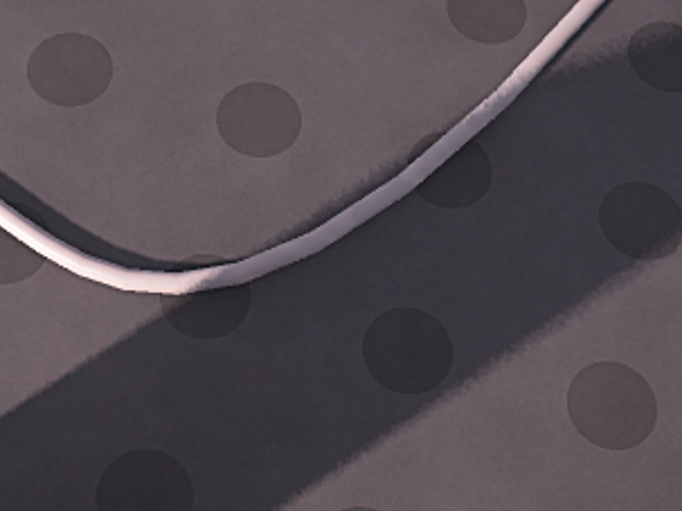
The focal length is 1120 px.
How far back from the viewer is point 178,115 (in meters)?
0.336

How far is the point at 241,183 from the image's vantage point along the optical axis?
0.330m

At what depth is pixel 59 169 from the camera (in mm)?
325

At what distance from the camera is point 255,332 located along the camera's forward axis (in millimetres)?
313
